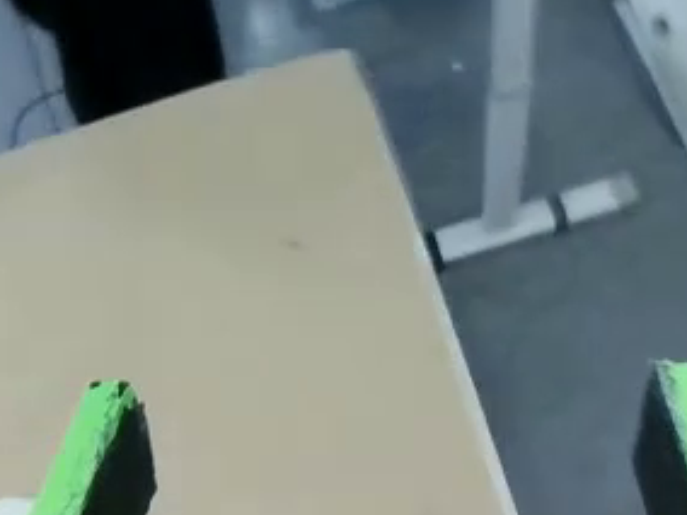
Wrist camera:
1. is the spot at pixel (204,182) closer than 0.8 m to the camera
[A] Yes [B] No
A
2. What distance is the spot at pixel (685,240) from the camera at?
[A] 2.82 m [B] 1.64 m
B
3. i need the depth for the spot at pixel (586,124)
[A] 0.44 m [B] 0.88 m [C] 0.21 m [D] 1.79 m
D
